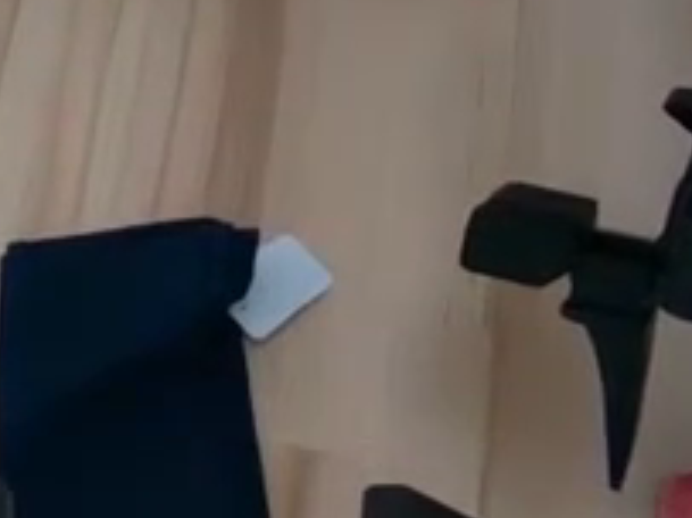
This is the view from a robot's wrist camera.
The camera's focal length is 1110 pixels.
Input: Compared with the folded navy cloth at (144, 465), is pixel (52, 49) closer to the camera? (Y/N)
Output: N
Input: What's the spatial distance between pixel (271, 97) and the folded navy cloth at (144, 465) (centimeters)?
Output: Around 19.9 centimeters
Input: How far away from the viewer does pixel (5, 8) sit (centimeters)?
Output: Around 57.9 centimeters
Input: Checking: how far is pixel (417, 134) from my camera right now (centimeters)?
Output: Around 55.9 centimeters
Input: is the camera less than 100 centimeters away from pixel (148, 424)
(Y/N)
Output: Y
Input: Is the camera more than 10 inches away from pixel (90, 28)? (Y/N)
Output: Y
